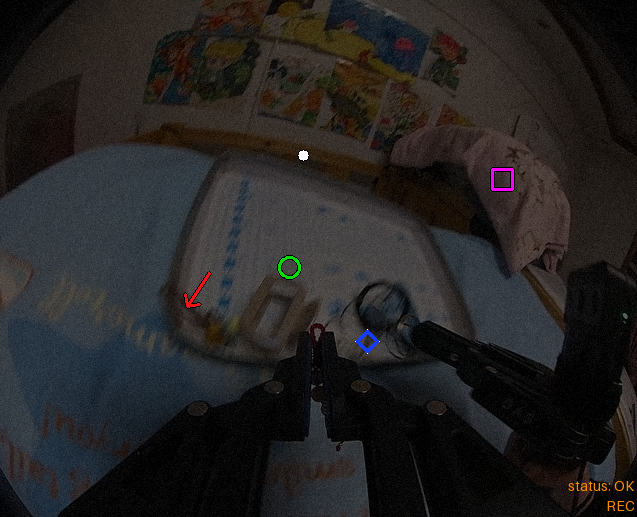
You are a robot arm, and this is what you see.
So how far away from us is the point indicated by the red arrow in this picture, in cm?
About 16.6 cm.
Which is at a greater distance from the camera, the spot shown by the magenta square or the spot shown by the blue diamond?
The spot shown by the magenta square.
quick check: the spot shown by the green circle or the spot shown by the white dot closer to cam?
The spot shown by the green circle.
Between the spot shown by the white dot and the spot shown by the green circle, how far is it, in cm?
About 90.2 cm.
